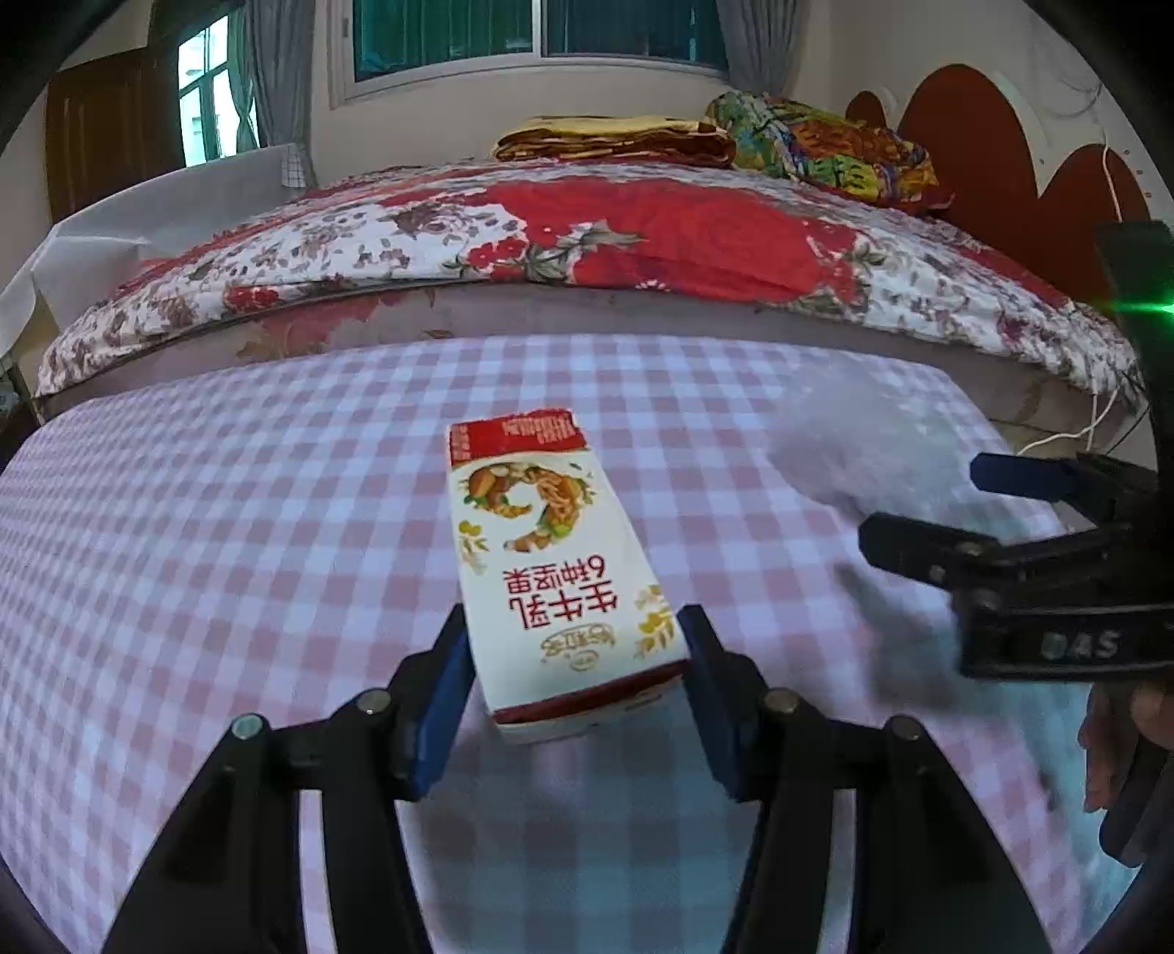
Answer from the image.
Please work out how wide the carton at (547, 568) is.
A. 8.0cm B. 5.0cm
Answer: B. 5.0cm
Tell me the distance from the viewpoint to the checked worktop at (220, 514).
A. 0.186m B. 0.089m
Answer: A. 0.186m
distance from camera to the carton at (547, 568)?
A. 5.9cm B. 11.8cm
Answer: B. 11.8cm
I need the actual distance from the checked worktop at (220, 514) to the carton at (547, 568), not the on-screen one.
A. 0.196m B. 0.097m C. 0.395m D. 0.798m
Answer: A. 0.196m
